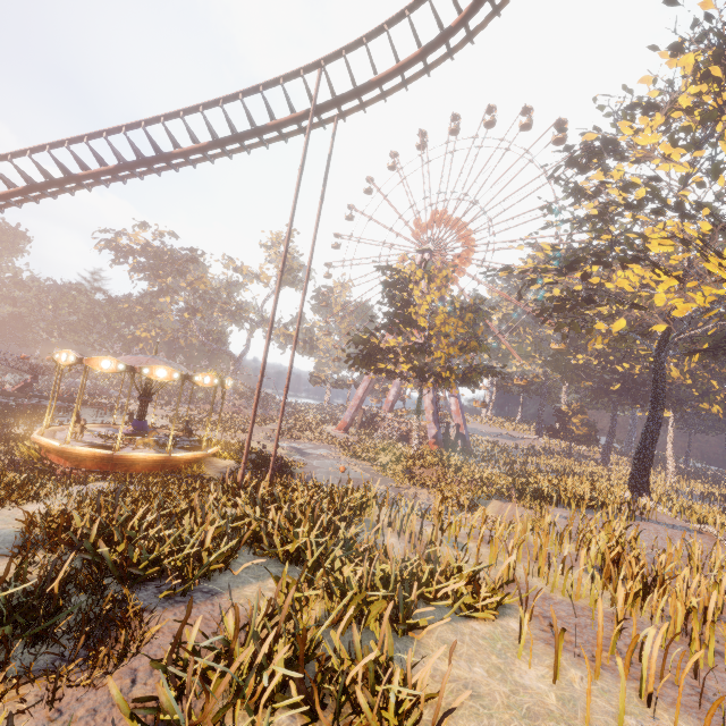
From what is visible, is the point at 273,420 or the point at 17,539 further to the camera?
the point at 273,420

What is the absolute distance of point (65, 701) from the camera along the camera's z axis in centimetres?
411

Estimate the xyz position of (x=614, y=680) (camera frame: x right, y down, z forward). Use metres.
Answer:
(4.23, 5.33, 6.11)

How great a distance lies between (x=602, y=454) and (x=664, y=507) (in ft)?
115

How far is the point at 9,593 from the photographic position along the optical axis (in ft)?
16.9

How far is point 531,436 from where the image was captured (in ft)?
253

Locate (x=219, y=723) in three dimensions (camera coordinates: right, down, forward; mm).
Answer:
(-1643, 4124, 4156)

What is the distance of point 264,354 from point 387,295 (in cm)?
2484

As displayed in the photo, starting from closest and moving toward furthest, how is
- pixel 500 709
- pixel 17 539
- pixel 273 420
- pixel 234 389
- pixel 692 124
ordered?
pixel 500 709, pixel 17 539, pixel 692 124, pixel 273 420, pixel 234 389

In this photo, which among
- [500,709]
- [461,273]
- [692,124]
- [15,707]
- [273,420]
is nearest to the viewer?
[15,707]

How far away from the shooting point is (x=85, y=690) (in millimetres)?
4285

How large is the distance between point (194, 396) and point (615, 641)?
196ft

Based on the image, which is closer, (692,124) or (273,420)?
(692,124)

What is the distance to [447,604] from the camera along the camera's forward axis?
7348mm

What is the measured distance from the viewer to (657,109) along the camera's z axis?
23203 mm

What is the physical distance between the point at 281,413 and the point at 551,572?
404 inches

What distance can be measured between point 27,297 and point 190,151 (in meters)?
80.9

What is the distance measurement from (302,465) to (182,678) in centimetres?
2208

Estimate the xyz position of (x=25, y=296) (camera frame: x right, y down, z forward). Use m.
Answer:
(-71.18, -14.00, 76.56)

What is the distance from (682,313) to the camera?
2241 centimetres

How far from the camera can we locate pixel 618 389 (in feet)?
164

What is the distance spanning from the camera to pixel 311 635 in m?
5.15

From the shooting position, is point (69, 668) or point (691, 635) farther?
point (691, 635)
